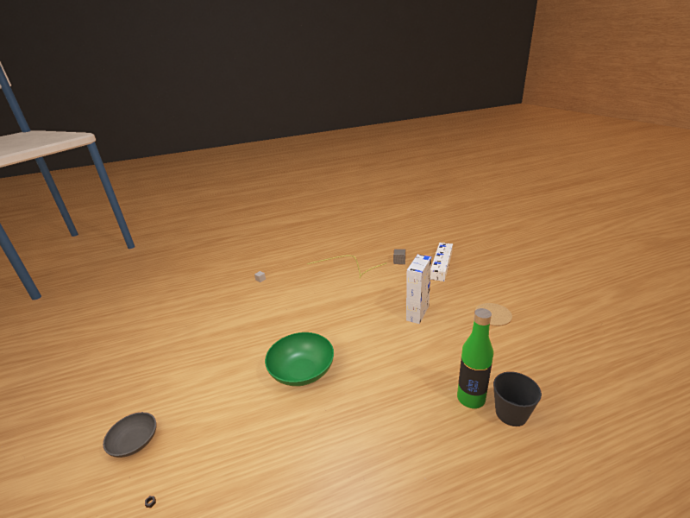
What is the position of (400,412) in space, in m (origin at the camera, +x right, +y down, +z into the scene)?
(0.118, 0.326, 0.813)

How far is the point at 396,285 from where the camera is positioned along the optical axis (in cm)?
122.6

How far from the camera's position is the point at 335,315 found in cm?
111.3

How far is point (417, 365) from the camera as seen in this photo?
924mm

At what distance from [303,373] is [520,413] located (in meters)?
0.48

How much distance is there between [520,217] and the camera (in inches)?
62.73

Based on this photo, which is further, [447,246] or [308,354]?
[447,246]

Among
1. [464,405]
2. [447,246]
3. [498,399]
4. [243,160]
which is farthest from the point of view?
[243,160]

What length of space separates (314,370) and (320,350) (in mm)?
59

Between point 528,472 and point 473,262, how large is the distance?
2.436ft

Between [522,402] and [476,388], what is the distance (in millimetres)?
109

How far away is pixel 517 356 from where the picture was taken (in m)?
0.93

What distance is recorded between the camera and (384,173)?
2.24m

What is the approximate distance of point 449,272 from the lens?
1.27 meters

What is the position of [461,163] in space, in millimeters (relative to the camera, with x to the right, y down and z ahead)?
(698, -573, 2297)

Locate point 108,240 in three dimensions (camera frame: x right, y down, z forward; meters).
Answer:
(-1.039, -0.081, 1.677)

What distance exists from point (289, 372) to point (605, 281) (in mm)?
984

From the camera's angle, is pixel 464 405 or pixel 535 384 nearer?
pixel 535 384

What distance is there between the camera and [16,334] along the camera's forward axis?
1137mm

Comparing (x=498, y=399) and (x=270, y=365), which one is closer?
(x=498, y=399)

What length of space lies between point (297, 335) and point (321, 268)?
40.4 centimetres

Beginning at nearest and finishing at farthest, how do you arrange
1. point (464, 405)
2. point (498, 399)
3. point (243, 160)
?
point (498, 399) → point (464, 405) → point (243, 160)

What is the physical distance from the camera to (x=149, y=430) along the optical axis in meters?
0.81
